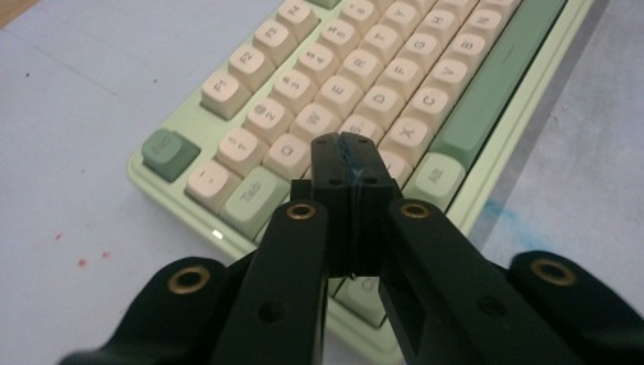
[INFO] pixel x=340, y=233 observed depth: 8.7 centimeters
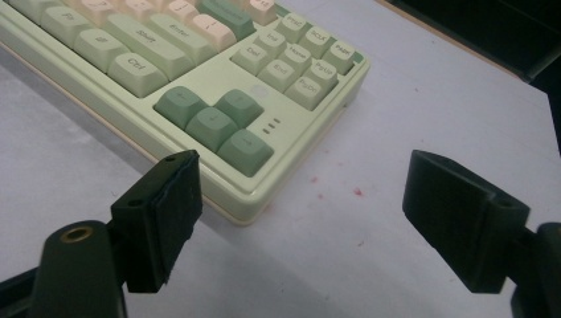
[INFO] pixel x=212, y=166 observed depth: 12.4 centimeters
